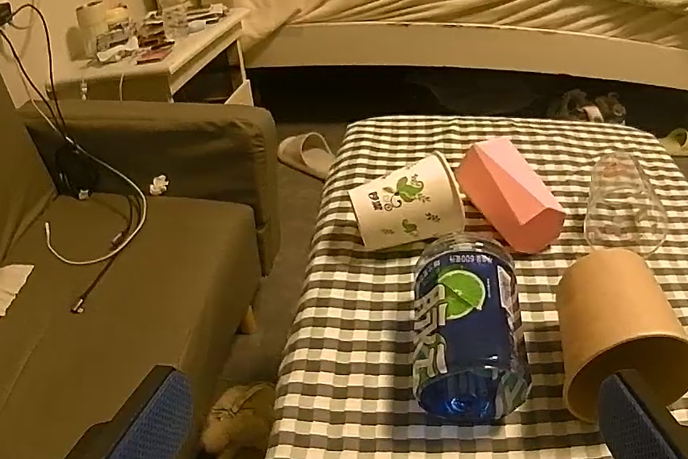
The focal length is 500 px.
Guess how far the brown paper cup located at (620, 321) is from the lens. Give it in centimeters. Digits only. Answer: 24.4
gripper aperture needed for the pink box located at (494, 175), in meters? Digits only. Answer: 0.055
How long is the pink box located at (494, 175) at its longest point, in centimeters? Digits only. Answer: 10.6
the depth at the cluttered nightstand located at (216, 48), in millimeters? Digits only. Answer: 1168
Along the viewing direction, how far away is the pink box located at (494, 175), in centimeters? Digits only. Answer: 40.3
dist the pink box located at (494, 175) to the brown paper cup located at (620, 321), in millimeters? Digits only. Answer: 188
